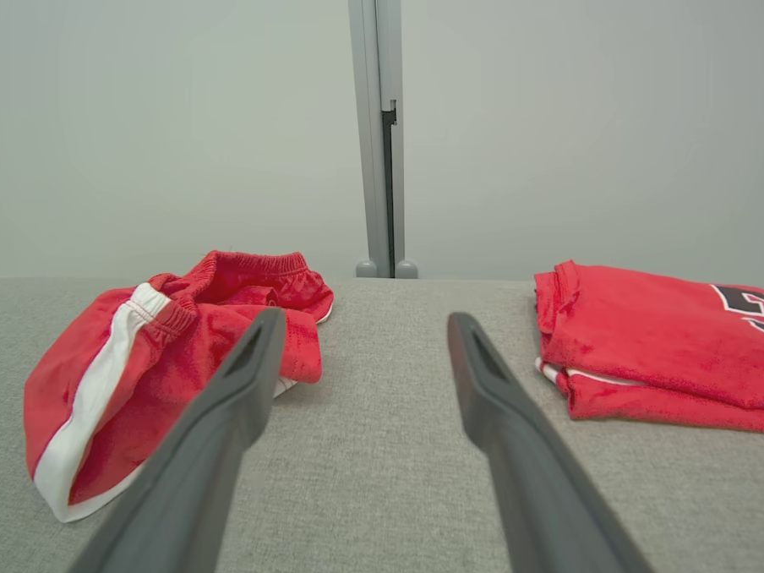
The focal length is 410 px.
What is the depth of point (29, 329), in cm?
37.9
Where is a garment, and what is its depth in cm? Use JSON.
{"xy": [130, 362], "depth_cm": 20.1}
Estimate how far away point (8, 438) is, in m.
0.258
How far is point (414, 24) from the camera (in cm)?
52.9
